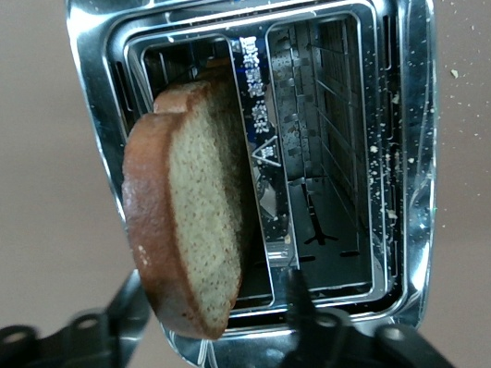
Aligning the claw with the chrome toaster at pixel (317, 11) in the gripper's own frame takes 1.6 in right and 4.6 in up.
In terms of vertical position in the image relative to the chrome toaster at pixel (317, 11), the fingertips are further down.
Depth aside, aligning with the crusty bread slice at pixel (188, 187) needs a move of 0.4 in left and 2.0 in up.
